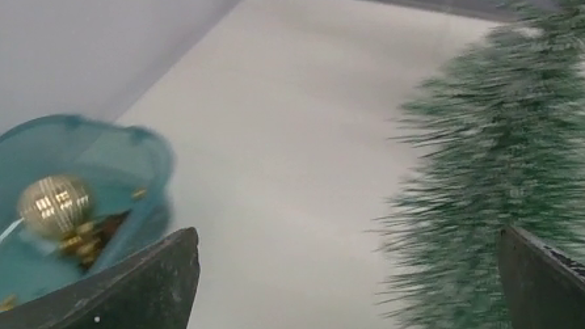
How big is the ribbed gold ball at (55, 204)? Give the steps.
True span ≈ 6.4 cm
Endpoints: (37, 182), (75, 228)
Span in the image = √((75 - 37)² + (228 - 182)²) = 60 px
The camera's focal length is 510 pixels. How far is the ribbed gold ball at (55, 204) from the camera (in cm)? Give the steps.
Distance from the camera = focal length · true span / span in the image = 510 · 6.4 / 60 = 54.4 cm
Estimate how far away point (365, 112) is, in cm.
67.0
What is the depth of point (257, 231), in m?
0.567
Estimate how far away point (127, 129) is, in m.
0.581
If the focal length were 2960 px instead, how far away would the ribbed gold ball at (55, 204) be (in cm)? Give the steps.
Distance from the camera = focal length · true span / span in the image = 2960 · 6.4 / 60 = 315.7 cm
